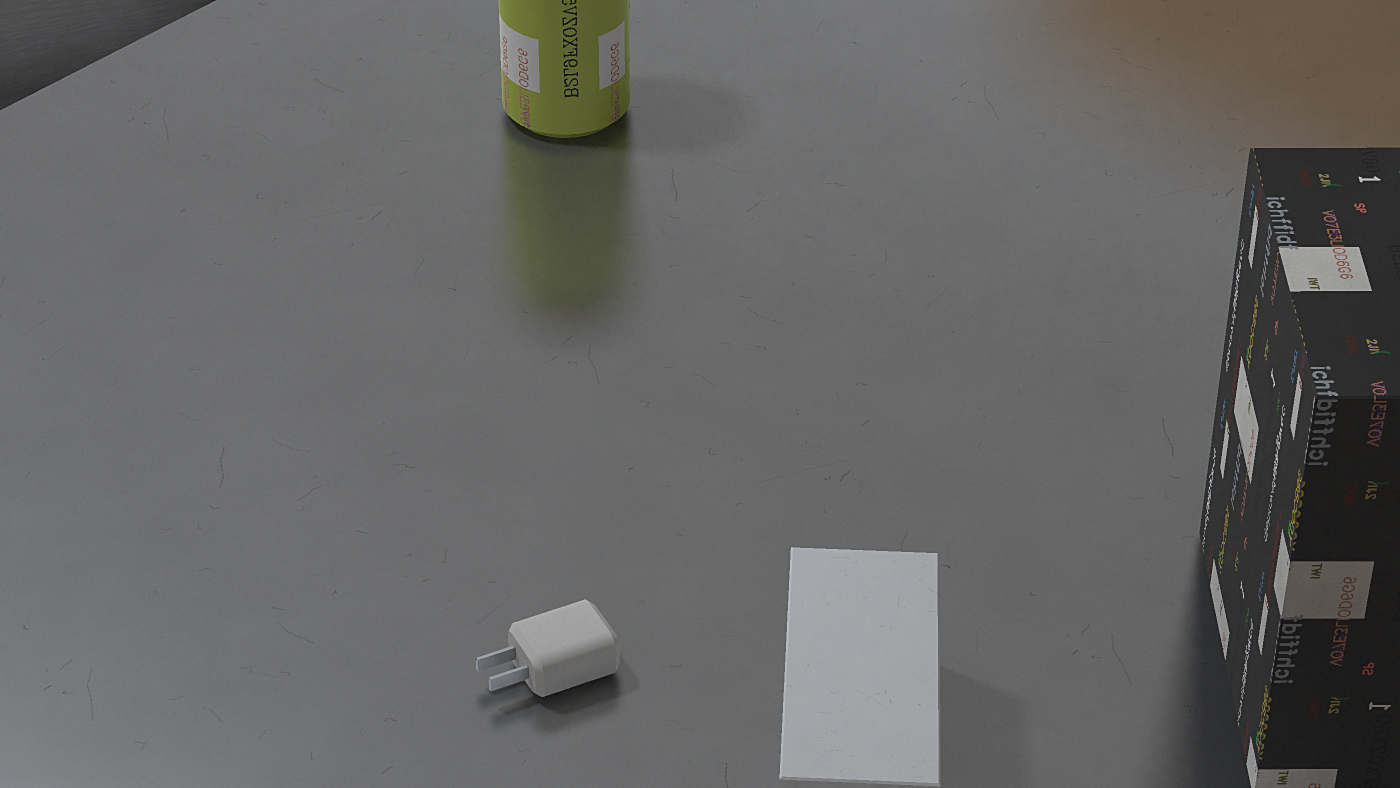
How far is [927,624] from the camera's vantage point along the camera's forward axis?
4.086 feet

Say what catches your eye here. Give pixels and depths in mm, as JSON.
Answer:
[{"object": "box", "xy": [862, 670], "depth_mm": 1225}]

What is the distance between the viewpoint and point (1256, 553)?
1246mm

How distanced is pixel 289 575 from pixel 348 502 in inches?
2.04

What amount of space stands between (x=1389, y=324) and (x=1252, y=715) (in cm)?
17.7

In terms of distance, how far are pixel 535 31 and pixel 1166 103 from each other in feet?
1.06

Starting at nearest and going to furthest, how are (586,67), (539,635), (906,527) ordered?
(539,635) → (906,527) → (586,67)

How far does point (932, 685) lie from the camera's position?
3.998ft

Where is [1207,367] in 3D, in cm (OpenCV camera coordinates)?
(23.0, -1.2, 147.1)

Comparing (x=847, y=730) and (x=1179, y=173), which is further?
(x=1179, y=173)

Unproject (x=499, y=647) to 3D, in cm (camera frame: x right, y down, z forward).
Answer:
(-8.1, 10.3, 132.0)

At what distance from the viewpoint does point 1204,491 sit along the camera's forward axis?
1401 mm

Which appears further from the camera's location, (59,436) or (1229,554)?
(59,436)

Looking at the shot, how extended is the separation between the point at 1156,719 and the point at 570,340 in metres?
0.34

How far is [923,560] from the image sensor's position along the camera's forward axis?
50.19 inches

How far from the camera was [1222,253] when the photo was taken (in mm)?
1541

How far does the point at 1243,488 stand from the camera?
1.27 m

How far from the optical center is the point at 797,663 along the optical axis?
122.8 cm
